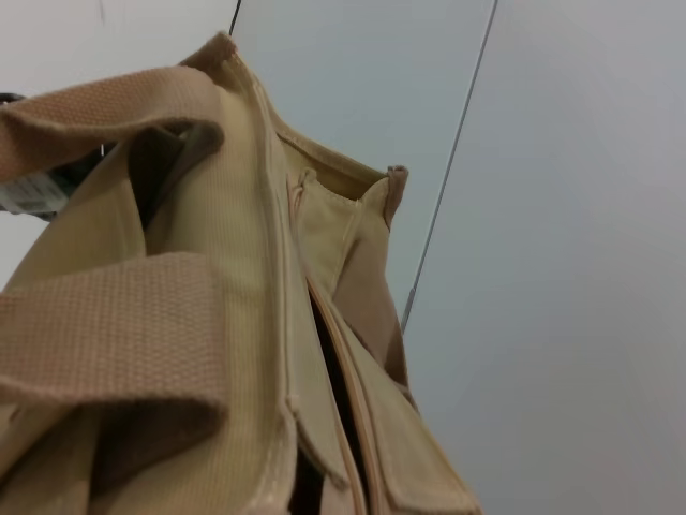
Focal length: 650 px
Is pixel <348, 148> out past 1600 millimetres from the camera? Answer: no
Depth check: is pixel <653, 430> in front of pixel <456, 138> from the camera's point of view? Answer: yes
I want to know how far pixel <622, 112> is from the camera. A rough figure will do. Answer: approximately 510 millimetres
